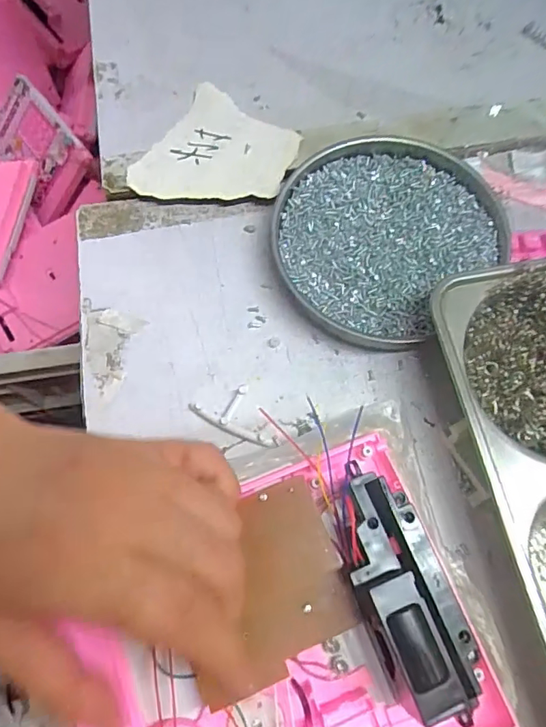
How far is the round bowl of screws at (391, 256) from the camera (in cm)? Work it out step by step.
Edges: (270, 243), (511, 243)
Actual span ≈ 14.8 cm
Apparent span = 511 - 270 = 241 px
Focal length ≈ 520 px
Distance = focal length × actual span / apparent span = 520 × 14.8 / 241 = 31.9 cm
